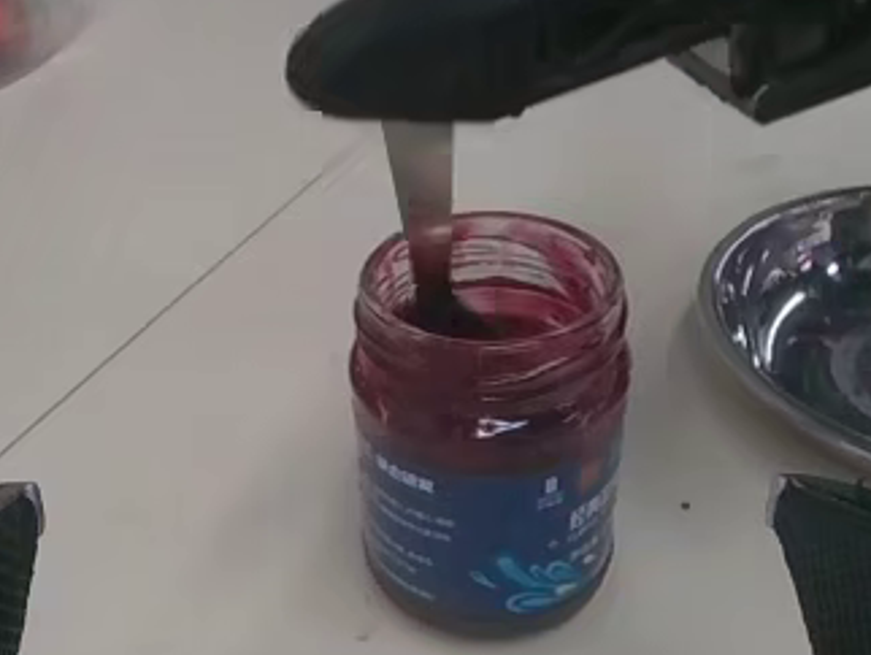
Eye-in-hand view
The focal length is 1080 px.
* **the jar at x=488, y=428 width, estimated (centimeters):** 5
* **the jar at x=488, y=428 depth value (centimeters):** 20
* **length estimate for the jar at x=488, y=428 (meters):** 0.09
